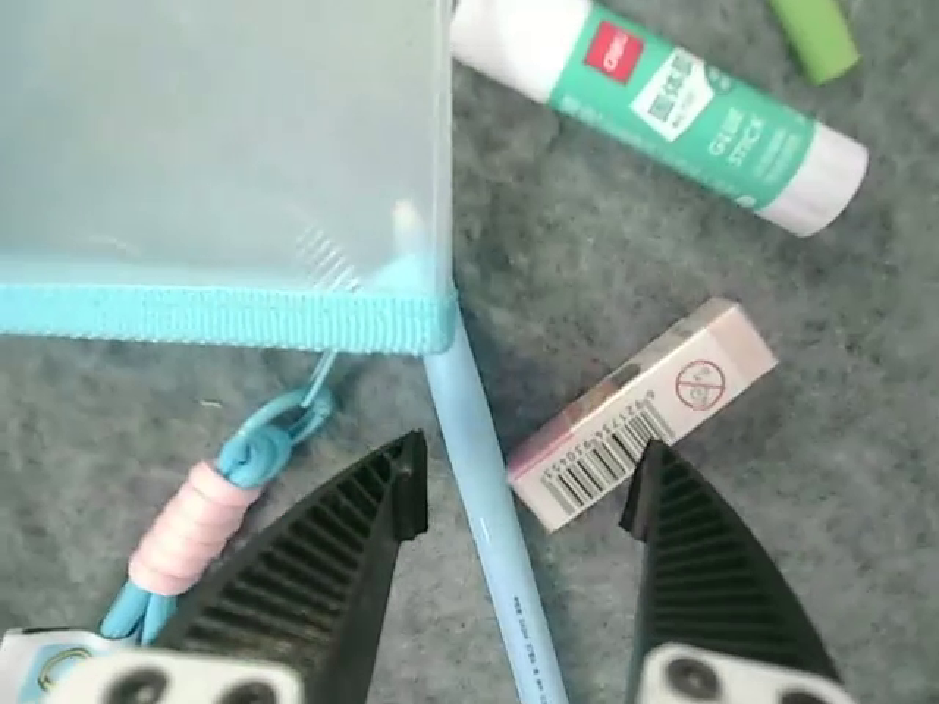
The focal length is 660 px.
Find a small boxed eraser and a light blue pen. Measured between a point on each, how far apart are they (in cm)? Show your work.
Small boxed eraser: pixel (641, 415), depth ≈ 13.7 cm
Light blue pen: pixel (492, 514), depth ≈ 14.6 cm
Gap in the image plane ≈ 3.8 cm
Depth gap = 14.6 - 13.7 = 0.9 cm
Distance = √(gap in the image plane² + depth gap²) = √(3.8² + 0.9²) = 3.9 cm
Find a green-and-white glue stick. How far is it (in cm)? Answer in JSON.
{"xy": [660, 110], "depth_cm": 12.7}
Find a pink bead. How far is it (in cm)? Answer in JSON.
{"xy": [192, 519], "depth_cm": 14.4}
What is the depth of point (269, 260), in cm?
14.6
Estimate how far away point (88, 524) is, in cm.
15.5
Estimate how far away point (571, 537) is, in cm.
15.6
